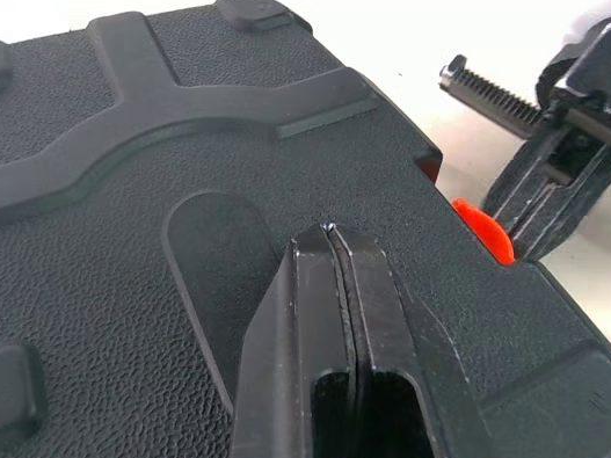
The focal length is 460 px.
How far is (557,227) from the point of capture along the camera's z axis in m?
0.15

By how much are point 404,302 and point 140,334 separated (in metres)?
0.05

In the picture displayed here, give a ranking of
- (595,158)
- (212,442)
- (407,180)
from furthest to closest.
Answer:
(595,158) > (407,180) > (212,442)

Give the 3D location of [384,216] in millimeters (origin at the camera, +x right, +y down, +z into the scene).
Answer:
(20, -3, 117)

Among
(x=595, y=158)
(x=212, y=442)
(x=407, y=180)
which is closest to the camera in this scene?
(x=212, y=442)

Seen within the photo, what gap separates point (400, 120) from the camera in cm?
13.9

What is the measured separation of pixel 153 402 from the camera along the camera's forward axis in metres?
0.08

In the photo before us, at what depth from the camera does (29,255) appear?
0.10 meters

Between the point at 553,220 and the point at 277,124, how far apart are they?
9.7cm

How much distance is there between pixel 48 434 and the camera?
78mm

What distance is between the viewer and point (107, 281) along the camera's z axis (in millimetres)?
95

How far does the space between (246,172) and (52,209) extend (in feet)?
0.15

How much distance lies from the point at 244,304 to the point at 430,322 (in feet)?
0.14

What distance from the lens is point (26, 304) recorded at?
9.0cm

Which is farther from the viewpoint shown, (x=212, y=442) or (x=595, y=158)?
(x=595, y=158)

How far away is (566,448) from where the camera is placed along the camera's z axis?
93mm

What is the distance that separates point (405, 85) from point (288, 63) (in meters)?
0.10

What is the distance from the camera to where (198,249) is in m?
0.10

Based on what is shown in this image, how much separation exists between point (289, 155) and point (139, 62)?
58mm

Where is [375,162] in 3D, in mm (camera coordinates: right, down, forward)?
(19, -18, 126)

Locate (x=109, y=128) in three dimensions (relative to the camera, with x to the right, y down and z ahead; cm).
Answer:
(-5.0, -2.6, 11.5)

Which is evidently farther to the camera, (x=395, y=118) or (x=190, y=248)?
(x=395, y=118)
